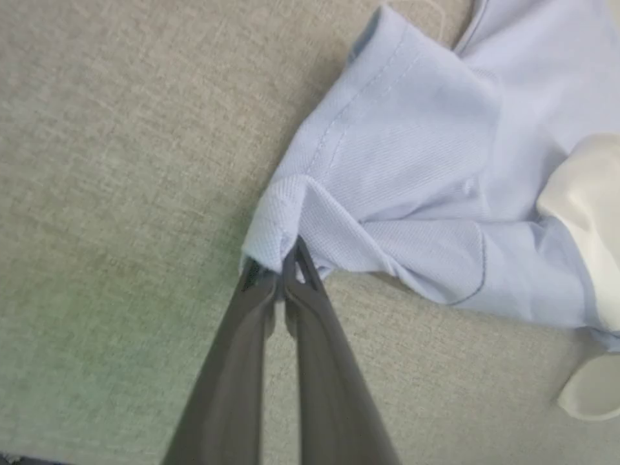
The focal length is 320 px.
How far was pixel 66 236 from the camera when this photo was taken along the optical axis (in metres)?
0.08

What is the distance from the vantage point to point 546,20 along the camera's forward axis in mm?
190

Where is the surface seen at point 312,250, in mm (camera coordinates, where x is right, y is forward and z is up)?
(1, 116, -7)

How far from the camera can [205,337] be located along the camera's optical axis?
0.351 feet

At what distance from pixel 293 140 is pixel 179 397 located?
10.0 centimetres

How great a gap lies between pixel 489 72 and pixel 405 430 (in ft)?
0.60

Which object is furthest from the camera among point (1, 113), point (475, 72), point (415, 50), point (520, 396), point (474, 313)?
point (520, 396)

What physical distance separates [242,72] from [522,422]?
263 mm

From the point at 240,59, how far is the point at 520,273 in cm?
15.8

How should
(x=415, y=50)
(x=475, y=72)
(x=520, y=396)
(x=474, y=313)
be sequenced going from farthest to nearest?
(x=520, y=396), (x=474, y=313), (x=475, y=72), (x=415, y=50)

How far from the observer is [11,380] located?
80mm

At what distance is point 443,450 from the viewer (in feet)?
0.60

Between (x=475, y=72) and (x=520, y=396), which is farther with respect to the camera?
(x=520, y=396)

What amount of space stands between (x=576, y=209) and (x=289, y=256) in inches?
6.78

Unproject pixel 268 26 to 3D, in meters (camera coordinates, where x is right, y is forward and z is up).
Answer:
(-0.014, 0.108, 0.073)

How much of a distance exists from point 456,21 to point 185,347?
193mm

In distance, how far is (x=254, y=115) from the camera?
4.26 inches

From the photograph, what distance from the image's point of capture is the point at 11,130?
2.88 inches

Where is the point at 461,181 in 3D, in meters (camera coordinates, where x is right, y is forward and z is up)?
(0.068, 0.151, 0.023)

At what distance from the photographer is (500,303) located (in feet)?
0.54

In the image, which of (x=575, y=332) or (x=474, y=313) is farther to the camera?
(x=575, y=332)

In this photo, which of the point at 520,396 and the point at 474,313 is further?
the point at 520,396

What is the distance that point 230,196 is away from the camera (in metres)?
0.11
